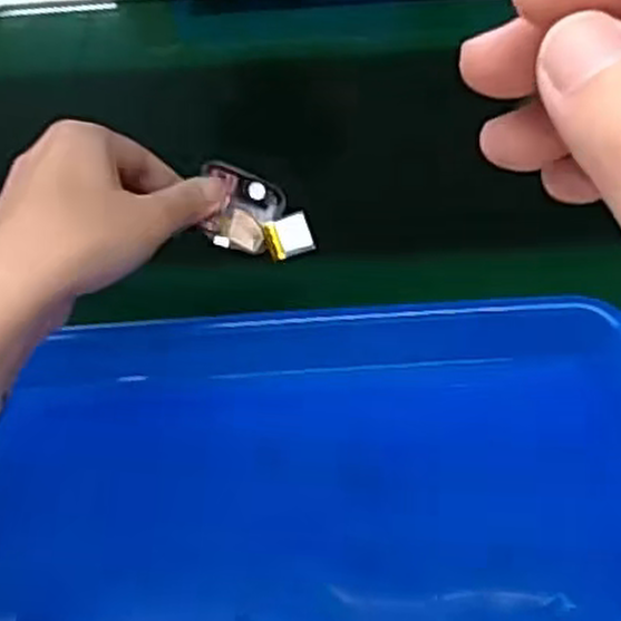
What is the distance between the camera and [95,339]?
392 millimetres

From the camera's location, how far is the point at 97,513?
374 mm

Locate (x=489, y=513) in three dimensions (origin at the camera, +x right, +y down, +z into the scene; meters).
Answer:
(0.073, 0.084, 0.361)

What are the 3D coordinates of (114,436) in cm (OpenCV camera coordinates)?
(-8.6, 5.6, 38.6)

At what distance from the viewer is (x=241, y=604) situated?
0.361 metres

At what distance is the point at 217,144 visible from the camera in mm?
840

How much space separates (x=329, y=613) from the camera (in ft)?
1.169

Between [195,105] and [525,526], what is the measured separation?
0.581 m

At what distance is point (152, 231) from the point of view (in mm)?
355

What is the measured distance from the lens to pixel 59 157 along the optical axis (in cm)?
34.7

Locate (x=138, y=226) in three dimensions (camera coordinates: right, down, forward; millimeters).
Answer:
(-68, -32, 346)

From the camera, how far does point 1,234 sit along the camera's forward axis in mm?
316

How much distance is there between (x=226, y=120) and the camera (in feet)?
2.685
